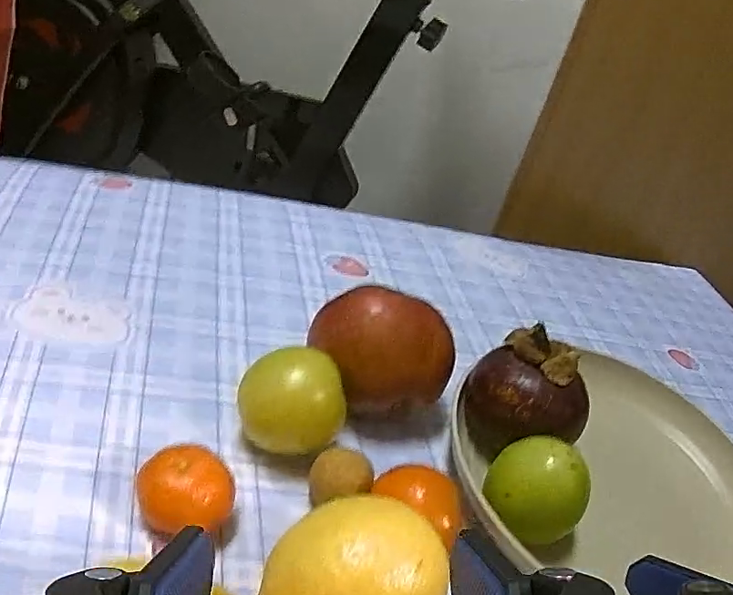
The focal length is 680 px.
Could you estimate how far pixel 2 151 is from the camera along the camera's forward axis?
49.08 inches

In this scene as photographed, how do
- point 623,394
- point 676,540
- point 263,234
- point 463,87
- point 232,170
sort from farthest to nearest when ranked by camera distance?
point 463,87, point 232,170, point 263,234, point 623,394, point 676,540

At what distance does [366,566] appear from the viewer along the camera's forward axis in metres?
0.197

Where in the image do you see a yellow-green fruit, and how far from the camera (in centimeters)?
(291,398), 27.6 centimeters

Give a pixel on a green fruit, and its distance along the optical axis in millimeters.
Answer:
(538, 489), 268 millimeters

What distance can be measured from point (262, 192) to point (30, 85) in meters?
0.517

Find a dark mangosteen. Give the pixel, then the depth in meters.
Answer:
[528, 394], 0.306 meters

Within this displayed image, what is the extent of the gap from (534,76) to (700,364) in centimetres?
92.9

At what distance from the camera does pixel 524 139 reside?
1.349 m

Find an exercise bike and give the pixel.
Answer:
[281,130]

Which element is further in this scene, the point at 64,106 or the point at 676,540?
the point at 64,106

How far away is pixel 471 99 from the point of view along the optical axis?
1.331m

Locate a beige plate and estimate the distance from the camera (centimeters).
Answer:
[688, 495], 34.6 centimeters

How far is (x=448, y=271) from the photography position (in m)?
0.500

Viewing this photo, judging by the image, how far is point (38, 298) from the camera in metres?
0.339

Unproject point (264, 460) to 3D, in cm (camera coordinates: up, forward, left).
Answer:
(-7.1, 29.1, 4.4)

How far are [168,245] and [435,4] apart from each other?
1.029 m

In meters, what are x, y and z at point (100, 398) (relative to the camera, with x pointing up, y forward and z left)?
(-0.044, 0.293, 0.121)

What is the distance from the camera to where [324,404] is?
0.917 ft

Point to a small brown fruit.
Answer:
(341, 477)

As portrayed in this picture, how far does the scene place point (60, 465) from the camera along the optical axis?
10.00 inches

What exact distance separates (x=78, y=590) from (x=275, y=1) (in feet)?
4.620
